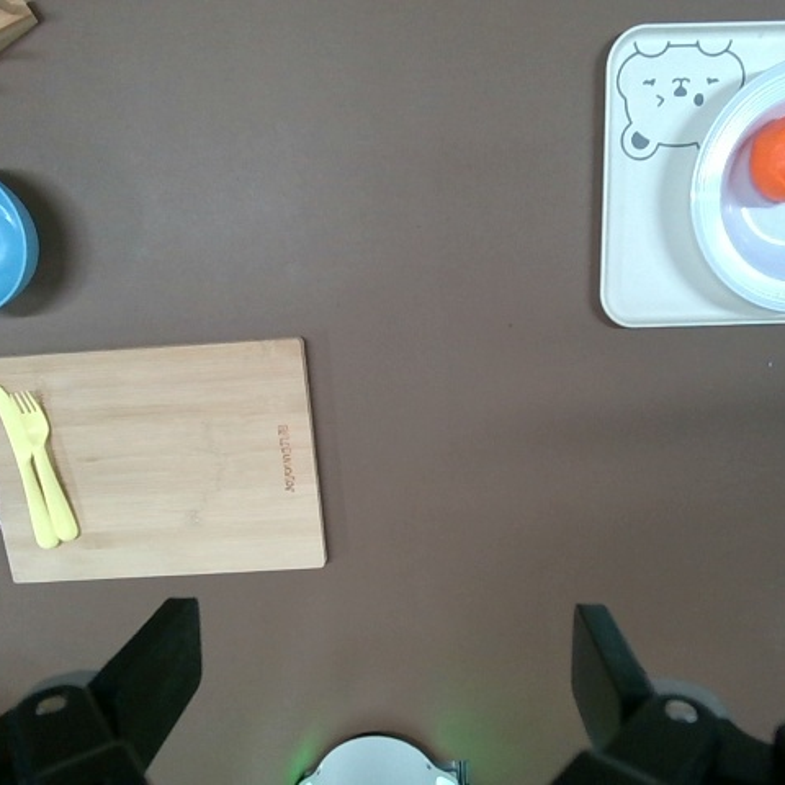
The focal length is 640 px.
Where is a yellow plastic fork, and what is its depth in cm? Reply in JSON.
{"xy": [35, 421], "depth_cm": 61.5}
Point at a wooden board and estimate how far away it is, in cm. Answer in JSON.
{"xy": [183, 457], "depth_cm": 63.0}
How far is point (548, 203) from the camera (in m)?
0.59
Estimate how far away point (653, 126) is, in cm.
57.6
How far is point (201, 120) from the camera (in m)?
0.57
